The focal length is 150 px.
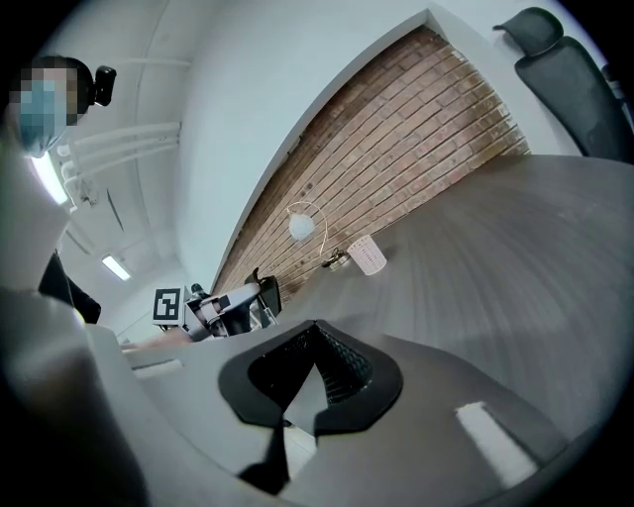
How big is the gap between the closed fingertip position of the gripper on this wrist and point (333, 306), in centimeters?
35.2

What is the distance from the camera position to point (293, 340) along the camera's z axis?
3.18 inches

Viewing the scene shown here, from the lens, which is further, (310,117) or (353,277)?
(310,117)

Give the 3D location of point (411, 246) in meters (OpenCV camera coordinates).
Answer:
(0.278, -0.007, 0.402)

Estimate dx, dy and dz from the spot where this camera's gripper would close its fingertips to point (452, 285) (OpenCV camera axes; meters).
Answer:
(0.230, 0.009, 0.089)

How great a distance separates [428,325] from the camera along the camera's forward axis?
0.18m

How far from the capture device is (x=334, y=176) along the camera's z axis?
0.75m

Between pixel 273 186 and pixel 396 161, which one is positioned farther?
pixel 273 186

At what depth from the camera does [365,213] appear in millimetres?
758

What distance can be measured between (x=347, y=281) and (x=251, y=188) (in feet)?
2.69

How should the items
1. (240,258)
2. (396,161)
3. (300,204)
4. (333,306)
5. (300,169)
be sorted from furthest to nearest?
(240,258) > (300,204) > (300,169) > (396,161) > (333,306)

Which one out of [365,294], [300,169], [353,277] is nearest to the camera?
[365,294]

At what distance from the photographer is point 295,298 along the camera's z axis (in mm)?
758

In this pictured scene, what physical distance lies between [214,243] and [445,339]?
6.287ft

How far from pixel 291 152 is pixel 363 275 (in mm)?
785

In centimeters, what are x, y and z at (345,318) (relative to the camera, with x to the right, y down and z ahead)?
(6.7, 17.1, 34.2)

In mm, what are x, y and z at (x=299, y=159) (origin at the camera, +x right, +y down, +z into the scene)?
(-105, -511, 787)

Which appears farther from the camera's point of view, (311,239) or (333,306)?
(311,239)

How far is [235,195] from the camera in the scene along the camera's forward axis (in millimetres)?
987

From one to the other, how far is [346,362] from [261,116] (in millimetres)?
1004

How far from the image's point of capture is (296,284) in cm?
130.9

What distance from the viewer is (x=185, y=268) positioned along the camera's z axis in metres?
3.19

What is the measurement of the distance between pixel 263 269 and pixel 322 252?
780mm

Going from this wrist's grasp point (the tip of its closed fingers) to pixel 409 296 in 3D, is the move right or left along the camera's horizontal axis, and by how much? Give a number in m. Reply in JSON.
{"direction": "right", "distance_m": 0.184}

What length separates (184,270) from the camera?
3106 millimetres

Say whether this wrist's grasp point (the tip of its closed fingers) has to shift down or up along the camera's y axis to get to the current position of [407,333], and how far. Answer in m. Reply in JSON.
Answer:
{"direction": "down", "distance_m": 0.079}

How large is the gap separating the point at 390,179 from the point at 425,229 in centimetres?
33.5
